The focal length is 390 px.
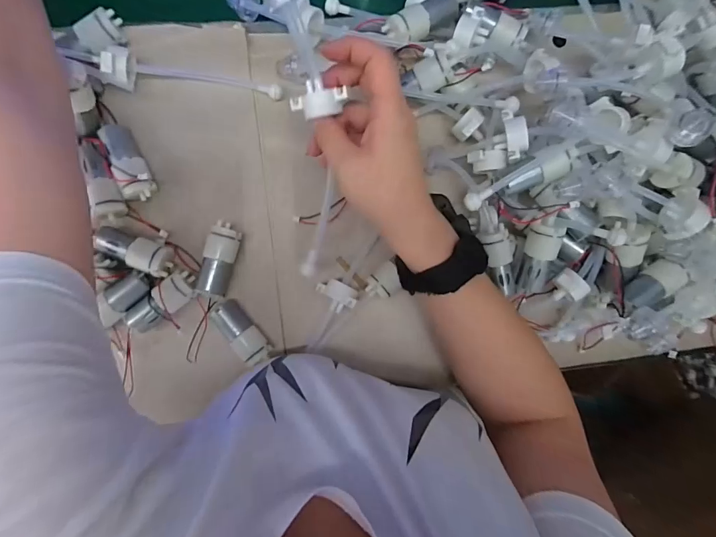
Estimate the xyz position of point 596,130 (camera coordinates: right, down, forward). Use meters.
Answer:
(0.183, -0.106, 0.299)

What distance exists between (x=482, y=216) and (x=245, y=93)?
235mm

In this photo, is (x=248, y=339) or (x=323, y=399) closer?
(x=323, y=399)

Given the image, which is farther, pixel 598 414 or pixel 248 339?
pixel 598 414

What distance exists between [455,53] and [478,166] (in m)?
0.095

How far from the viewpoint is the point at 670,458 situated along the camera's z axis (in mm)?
1041

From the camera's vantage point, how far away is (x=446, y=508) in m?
0.217

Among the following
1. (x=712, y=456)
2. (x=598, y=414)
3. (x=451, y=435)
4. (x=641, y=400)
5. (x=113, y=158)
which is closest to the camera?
(x=451, y=435)

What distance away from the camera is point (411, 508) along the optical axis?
21.3 cm

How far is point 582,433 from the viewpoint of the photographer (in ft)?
1.021

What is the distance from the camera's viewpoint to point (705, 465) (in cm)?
94.8

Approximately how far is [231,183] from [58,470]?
25.5 centimetres

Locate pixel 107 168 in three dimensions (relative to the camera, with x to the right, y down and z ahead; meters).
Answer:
(-0.206, -0.083, 0.320)

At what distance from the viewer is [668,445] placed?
103.8 cm

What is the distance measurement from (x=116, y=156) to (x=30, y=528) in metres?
0.270

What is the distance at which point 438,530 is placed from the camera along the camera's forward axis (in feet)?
0.673

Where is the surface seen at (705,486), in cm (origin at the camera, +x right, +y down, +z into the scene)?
(86.5, 54.4, 96.8)

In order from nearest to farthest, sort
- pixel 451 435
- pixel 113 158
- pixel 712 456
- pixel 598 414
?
1. pixel 451 435
2. pixel 113 158
3. pixel 712 456
4. pixel 598 414

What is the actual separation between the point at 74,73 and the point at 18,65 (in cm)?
6.6

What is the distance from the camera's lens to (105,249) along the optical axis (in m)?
0.318

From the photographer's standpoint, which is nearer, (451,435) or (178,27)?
(451,435)

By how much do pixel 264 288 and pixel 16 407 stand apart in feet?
0.695

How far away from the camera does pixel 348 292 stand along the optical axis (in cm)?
33.5
